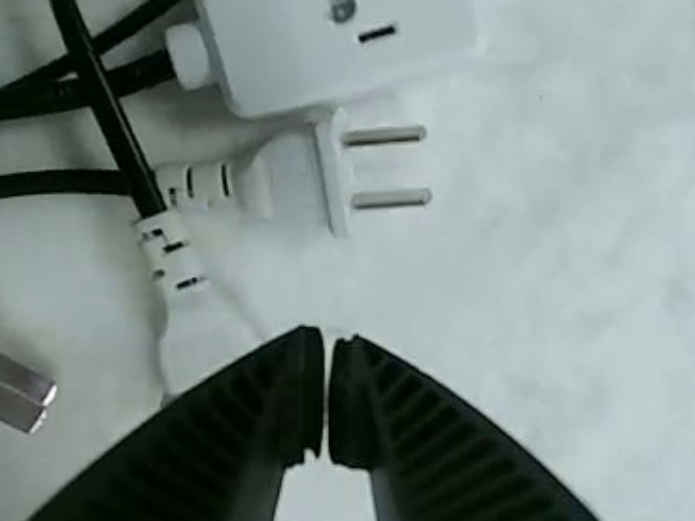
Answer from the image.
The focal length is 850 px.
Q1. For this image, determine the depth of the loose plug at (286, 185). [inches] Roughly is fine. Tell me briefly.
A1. The camera sees the loose plug at (286, 185) at a depth of 6 inches.

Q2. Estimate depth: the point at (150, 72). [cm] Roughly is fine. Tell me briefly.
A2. The estimated depth of the point at (150, 72) from the camera is 16 centimetres.

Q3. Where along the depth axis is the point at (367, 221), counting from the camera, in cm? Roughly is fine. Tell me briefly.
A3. The point at (367, 221) has a depth from the camera of 18 centimetres.

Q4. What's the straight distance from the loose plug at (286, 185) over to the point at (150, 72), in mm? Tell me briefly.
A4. The distance separating the loose plug at (286, 185) and the point at (150, 72) is roughly 32 millimetres.

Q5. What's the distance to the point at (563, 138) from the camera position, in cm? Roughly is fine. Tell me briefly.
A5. Looking through the camera, the point at (563, 138) is about 18 centimetres away.

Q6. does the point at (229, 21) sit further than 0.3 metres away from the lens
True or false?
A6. false

